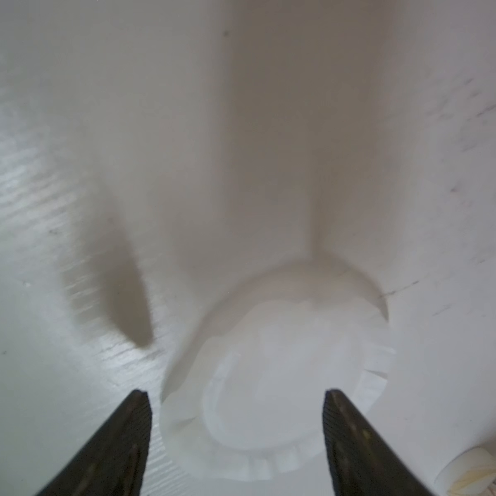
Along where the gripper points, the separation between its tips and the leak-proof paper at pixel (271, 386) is 3.1 centimeters.
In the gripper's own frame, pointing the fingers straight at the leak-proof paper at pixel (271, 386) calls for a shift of 1.7 centimeters to the right and 3.1 centimeters down.
